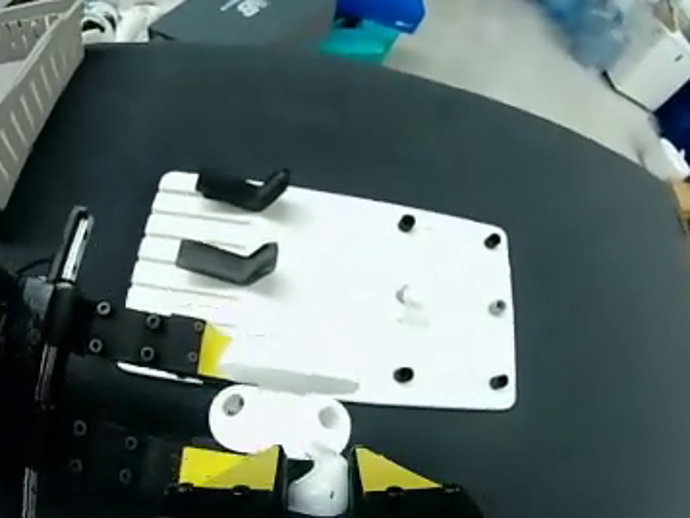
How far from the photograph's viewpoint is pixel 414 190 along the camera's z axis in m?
0.36

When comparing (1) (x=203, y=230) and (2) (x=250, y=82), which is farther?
(2) (x=250, y=82)

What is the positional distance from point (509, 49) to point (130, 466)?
2.40 metres

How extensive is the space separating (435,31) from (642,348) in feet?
6.32

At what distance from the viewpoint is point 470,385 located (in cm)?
28.6

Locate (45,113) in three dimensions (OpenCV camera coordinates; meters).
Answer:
(-0.294, -0.155, 0.308)

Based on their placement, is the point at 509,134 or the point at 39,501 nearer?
the point at 39,501

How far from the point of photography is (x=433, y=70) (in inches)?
65.05

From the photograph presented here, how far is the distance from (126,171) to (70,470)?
10.57 inches

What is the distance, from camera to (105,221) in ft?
0.94

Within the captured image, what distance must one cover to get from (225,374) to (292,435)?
0.03 m

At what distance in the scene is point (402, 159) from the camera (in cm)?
37.0

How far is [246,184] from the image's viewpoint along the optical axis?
291mm

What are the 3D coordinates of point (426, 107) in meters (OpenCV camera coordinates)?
(0.087, -0.163, 0.409)

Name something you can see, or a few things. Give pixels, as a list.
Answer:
- small white earbud (316,488)

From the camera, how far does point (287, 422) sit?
132 mm

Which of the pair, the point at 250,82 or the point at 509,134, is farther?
the point at 509,134

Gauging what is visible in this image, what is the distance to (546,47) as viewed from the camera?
6.754 feet
